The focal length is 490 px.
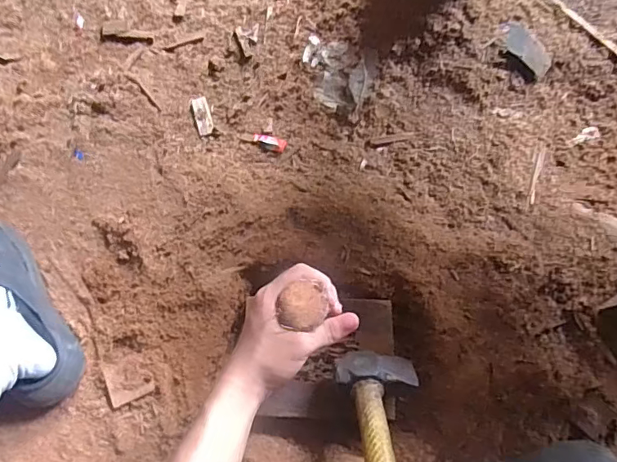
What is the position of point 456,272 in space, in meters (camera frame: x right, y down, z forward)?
(0.188, 0.053, 0.641)

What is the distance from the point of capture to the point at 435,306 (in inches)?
24.50

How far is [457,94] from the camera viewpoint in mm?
717

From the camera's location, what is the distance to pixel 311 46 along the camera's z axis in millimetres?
735

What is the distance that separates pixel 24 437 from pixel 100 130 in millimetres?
430

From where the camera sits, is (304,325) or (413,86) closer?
(304,325)

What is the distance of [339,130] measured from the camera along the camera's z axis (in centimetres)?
70.2

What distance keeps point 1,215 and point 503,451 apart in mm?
728

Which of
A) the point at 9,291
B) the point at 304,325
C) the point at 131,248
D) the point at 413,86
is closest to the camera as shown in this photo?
the point at 304,325

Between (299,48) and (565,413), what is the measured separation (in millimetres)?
602

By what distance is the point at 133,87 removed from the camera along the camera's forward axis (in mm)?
735

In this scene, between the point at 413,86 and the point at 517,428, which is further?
the point at 413,86

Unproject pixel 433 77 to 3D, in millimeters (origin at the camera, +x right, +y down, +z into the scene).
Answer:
(179, -221, 719)

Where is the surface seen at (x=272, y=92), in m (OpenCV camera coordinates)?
(-0.054, -0.206, 0.724)

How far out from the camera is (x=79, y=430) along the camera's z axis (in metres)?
0.588

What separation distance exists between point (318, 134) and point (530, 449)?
0.478m

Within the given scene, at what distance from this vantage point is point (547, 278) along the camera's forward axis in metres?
0.635

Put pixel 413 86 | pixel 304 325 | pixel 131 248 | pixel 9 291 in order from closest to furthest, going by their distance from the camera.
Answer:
1. pixel 304 325
2. pixel 9 291
3. pixel 131 248
4. pixel 413 86

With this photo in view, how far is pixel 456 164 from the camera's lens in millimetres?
698

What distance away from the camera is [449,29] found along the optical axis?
0.715 metres

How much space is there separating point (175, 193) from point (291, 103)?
214 millimetres

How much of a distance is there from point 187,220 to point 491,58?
1.594ft

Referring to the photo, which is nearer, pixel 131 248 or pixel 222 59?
pixel 131 248
